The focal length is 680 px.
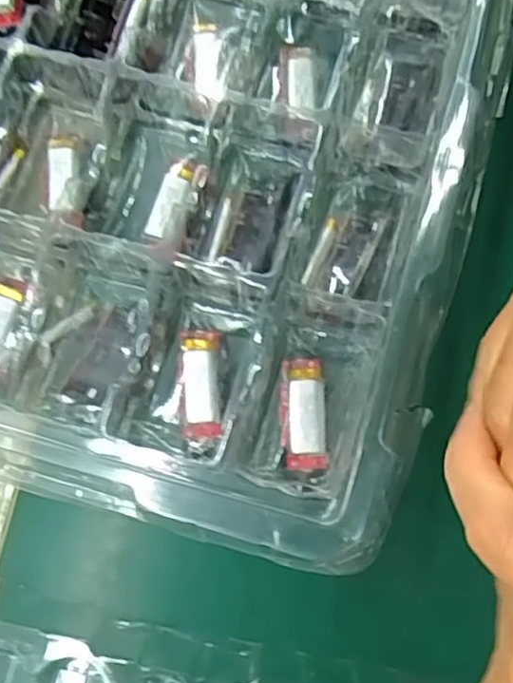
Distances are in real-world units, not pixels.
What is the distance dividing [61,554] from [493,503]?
0.591 feet

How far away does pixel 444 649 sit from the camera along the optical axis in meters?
0.28

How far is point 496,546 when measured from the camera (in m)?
0.17

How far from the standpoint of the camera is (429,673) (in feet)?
0.87

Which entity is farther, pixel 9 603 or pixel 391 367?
pixel 9 603

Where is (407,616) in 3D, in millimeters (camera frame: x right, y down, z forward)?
(66, 121, 290)

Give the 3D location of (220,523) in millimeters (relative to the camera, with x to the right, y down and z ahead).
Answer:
(-11, 58, 214)

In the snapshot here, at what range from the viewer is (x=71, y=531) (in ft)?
0.91

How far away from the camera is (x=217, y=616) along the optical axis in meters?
0.27

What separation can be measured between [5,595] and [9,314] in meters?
0.11

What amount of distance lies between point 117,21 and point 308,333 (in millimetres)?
157

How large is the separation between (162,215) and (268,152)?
52 millimetres

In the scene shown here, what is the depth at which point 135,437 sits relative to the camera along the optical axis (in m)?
0.26

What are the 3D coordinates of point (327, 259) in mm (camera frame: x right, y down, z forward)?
(31, -35, 303)

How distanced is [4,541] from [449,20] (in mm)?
287

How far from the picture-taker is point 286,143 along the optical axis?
11.65 inches

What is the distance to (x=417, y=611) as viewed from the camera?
0.29m

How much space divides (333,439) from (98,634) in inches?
4.77

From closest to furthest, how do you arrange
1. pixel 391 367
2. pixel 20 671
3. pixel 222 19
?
1. pixel 391 367
2. pixel 20 671
3. pixel 222 19

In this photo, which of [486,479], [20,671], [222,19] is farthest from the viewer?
[222,19]

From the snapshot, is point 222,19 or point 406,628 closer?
point 406,628

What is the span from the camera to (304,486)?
246 mm
